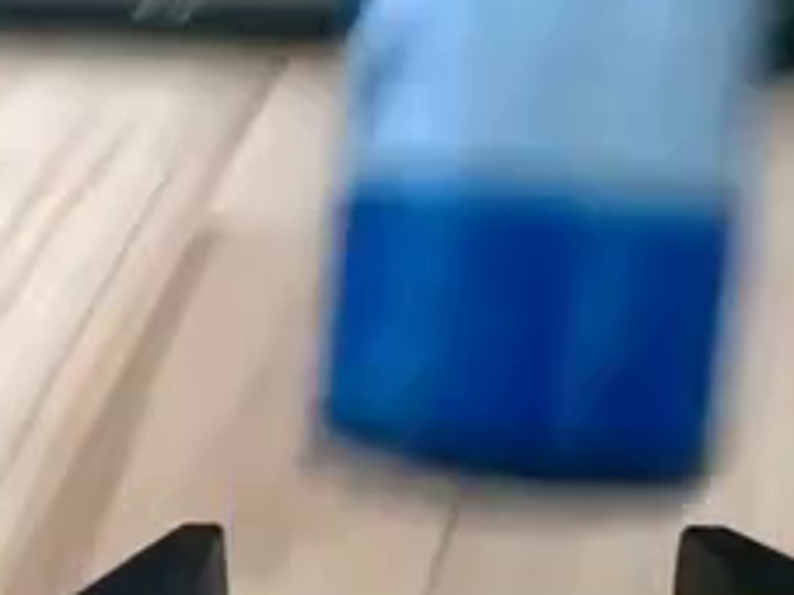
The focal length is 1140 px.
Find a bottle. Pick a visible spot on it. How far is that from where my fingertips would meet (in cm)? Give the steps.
Where the fingertips would meet: pixel (460, 586), depth: about 11.0 cm
Bottle: pixel (561, 134), depth: about 7.8 cm
Ahead = object depth - fingertip depth = 7.8 - 11.0 = -3.2 cm
Right of the fingertips: about 0.4 cm
Down from the fingertips: about -3.6 cm
Distance = sqrt(ahead^2 + right^2 + down^2) = sqrt((-3.2)^2 + 0.4^2 + (-3.6)^2) = 4.8 cm
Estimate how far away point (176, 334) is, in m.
0.44
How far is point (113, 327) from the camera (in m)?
0.45
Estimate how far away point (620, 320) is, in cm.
7.9
